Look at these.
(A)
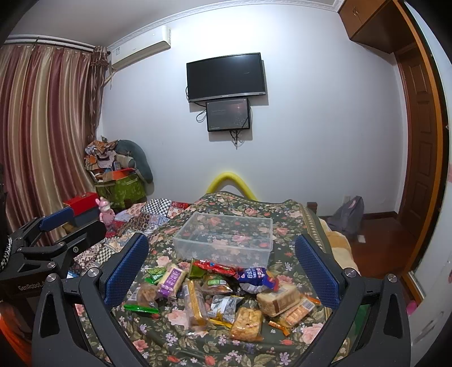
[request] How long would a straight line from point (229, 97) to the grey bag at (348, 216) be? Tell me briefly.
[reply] Around 4.9 feet, point to point.
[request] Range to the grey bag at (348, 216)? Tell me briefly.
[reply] Approximately 4.0 feet.
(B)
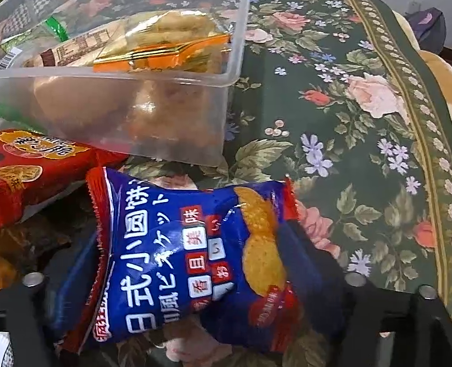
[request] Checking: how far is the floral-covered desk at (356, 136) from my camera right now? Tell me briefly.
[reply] Depth: 0.6 feet.
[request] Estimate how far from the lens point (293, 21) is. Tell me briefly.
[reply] Looks like 0.9 feet.
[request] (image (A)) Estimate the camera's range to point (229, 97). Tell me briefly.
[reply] That's 4.7 feet.
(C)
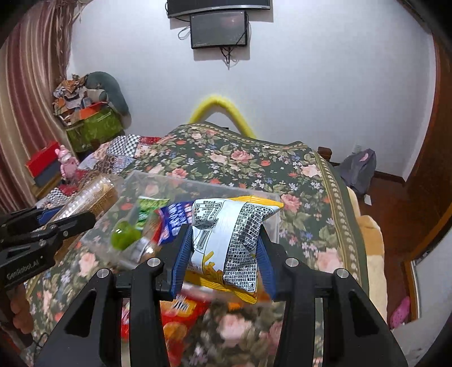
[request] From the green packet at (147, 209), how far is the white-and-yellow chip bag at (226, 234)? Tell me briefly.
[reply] It's about 0.7 feet.
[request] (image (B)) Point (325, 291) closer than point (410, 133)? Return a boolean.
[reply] true
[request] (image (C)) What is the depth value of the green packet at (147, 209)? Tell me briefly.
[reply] Roughly 0.9 feet from the viewpoint.
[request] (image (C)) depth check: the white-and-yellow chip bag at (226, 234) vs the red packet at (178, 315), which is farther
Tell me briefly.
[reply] That's the red packet.
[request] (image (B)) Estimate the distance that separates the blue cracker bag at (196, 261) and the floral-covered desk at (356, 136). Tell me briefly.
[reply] Around 0.5 feet.
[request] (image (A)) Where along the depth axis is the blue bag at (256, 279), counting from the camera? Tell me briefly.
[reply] It's roughly 1.0 feet from the lens.
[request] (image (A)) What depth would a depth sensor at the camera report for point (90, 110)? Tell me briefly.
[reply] 5.2 feet, roughly.
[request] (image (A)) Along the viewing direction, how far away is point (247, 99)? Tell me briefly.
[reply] The camera is 4.6 feet from point (247, 99).
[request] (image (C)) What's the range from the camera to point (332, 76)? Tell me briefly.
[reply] I'd estimate 2.9 feet.
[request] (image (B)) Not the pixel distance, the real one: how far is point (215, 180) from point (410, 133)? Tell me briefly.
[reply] They're about 0.5 feet apart.
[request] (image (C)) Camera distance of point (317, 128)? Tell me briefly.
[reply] Maybe 4.0 feet.
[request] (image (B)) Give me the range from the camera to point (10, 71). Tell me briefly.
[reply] 0.4 feet or so.
